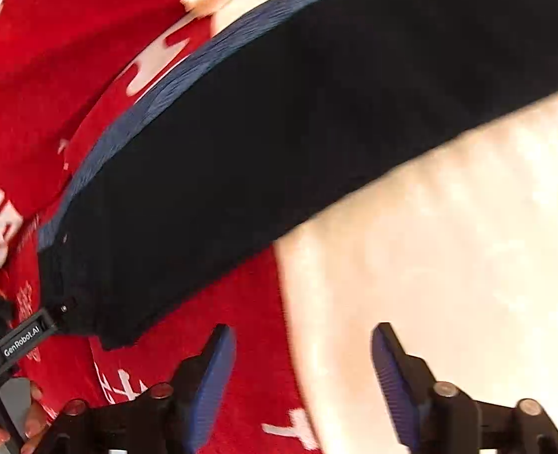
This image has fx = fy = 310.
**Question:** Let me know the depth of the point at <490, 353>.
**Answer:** 115 mm

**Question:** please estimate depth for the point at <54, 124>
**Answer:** 341 mm

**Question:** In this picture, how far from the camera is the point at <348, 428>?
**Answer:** 147 mm

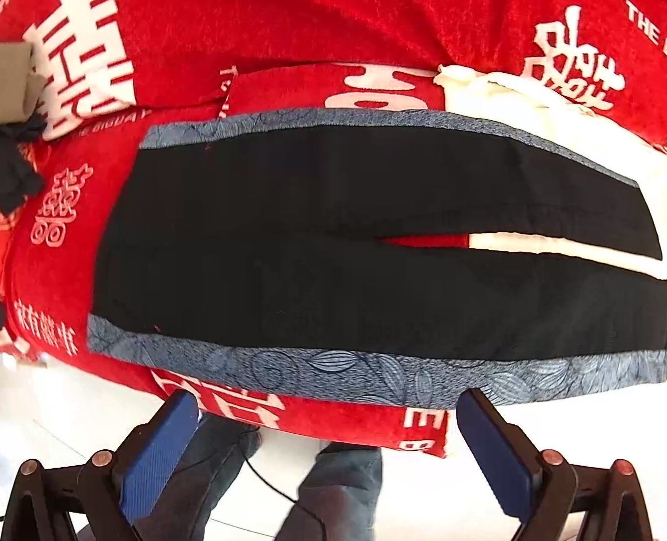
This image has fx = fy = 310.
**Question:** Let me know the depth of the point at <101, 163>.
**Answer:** 423 mm

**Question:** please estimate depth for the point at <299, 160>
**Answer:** 339 mm

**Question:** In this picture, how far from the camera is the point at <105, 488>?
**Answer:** 48 mm

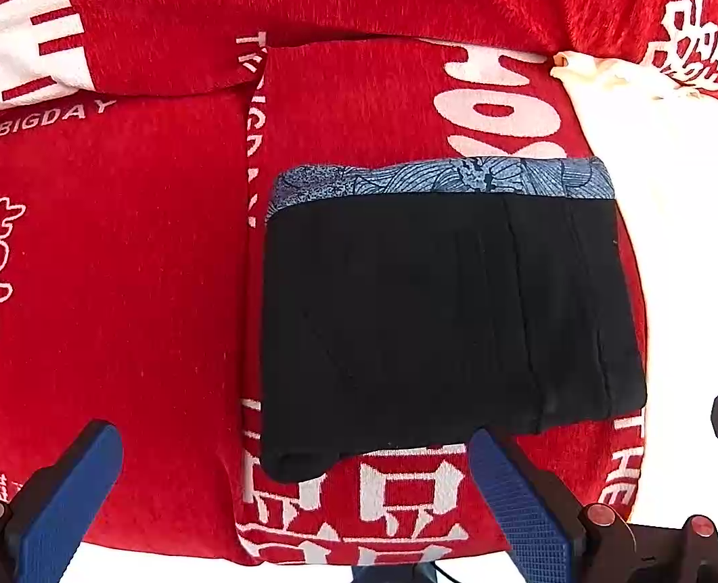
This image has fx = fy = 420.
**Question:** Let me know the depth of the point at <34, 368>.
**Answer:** 287 mm

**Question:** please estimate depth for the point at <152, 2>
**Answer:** 297 mm

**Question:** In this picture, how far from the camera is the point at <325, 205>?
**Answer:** 271 mm

